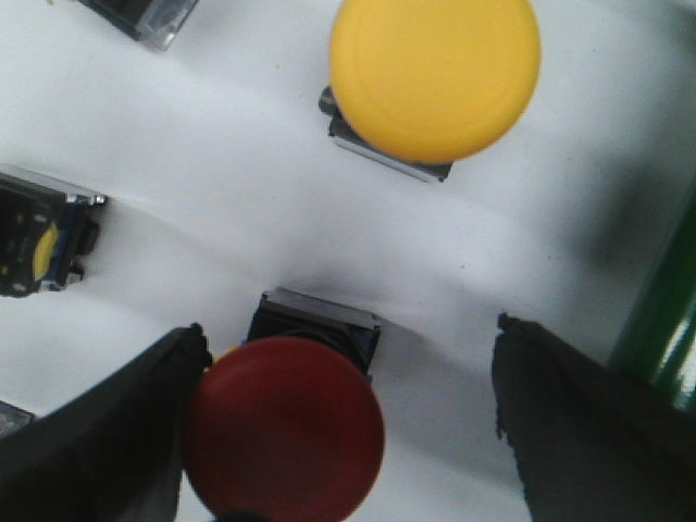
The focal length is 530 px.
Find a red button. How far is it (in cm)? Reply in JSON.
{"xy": [284, 429], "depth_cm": 9.9}
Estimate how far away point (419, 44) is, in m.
0.095
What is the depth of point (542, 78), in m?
0.170
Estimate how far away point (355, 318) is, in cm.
16.1
